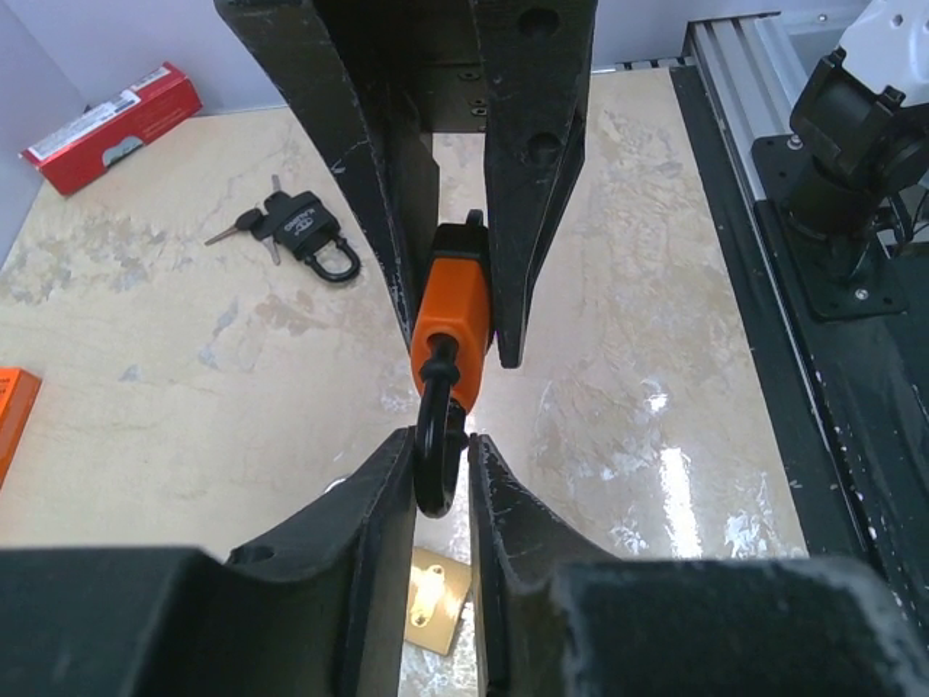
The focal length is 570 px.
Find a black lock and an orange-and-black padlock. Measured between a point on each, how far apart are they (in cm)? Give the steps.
Black lock: at (298, 221), depth ≈ 52.2 cm
Orange-and-black padlock: at (450, 344), depth ≈ 14.7 cm
Offset in the image plane ≈ 19.7 cm
Depth offset = 52.2 - 14.7 = 37.5 cm
Distance = √(offset in the image plane² + depth offset²) = √(19.7² + 37.5²) = 42.4 cm
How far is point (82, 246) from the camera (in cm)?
57.5
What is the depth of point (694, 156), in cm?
54.5
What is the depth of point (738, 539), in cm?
37.6
